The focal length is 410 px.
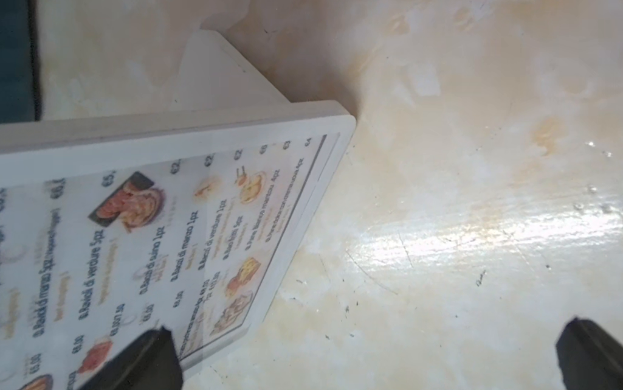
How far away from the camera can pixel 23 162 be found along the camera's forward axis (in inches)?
4.33

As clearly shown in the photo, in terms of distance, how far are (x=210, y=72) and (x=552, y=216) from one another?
189mm

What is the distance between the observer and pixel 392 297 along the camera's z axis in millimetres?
234

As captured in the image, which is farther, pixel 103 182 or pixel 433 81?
pixel 433 81

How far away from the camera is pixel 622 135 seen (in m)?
0.148

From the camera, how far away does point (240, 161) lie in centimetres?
16.1

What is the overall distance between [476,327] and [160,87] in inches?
8.98

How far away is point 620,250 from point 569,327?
0.323 ft

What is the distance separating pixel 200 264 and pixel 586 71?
0.178m

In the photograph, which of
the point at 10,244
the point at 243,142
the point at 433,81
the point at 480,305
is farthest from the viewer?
the point at 480,305

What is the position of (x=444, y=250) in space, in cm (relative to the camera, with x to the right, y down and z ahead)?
(6.9, 2.6, 20.8)

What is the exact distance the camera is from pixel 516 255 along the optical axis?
0.619ft

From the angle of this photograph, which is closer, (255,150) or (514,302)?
(255,150)

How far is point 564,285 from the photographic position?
0.182 m

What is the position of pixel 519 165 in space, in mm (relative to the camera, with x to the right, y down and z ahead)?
(94, -12, 173)

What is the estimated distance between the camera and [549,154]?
165 millimetres

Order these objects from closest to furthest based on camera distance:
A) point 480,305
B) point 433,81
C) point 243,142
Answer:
point 243,142
point 433,81
point 480,305

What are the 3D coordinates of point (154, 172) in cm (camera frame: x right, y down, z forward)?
(-4.8, -0.8, 13.8)

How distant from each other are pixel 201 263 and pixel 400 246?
98mm

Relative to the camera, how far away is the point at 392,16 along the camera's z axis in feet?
0.586

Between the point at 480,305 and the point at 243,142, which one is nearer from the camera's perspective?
the point at 243,142

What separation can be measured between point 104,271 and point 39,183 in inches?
1.81

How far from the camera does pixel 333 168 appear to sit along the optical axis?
21.6cm
